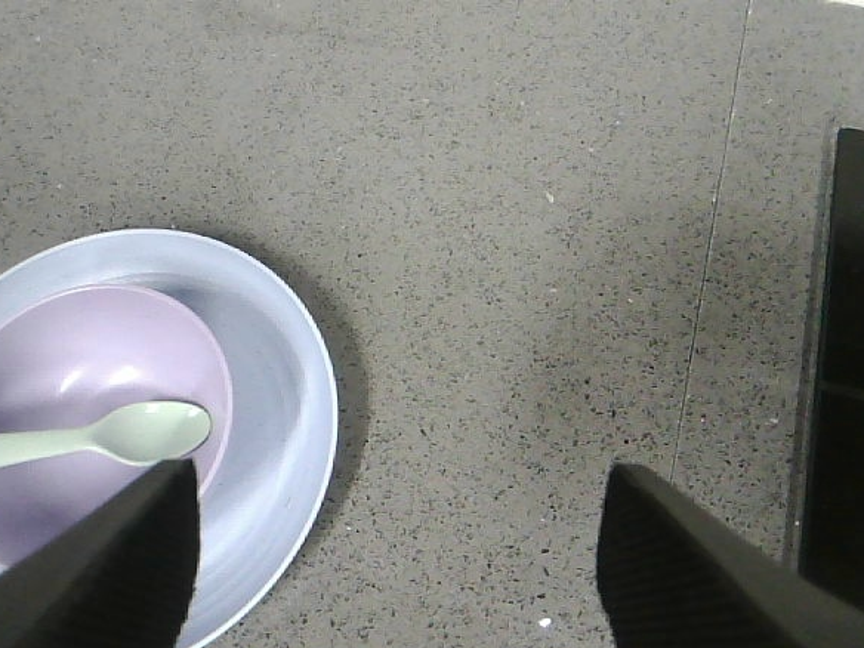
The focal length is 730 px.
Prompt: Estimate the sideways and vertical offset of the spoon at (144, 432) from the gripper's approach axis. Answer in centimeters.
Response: Left 12.7 cm, down 10.5 cm.

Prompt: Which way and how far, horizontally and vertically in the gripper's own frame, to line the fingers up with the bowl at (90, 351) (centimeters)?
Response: Left 16.0 cm, down 7.5 cm.

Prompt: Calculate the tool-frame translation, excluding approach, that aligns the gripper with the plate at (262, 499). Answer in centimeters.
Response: Left 6.9 cm, down 13.6 cm.

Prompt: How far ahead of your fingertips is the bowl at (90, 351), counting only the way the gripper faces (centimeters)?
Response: 25.1 cm.

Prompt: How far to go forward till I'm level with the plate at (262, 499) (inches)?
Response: 8.1 in.

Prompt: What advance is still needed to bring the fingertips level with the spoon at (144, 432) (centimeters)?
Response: 21.9 cm.

